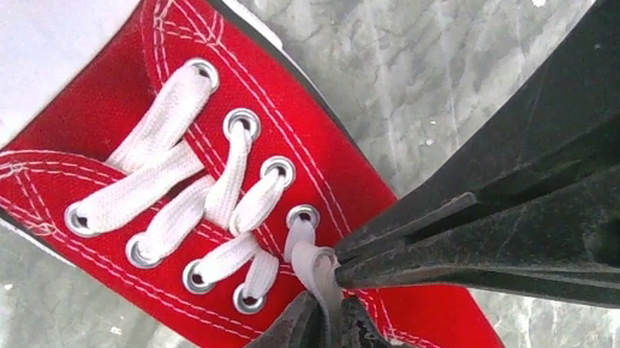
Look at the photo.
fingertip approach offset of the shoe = 1.0 in.
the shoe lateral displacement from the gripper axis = 2.5 in left.
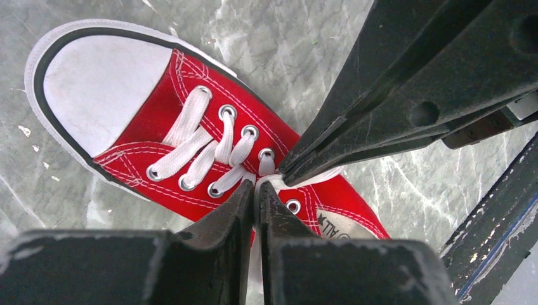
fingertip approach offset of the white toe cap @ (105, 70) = 1.0 in.
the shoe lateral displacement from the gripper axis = 2.1 in left.
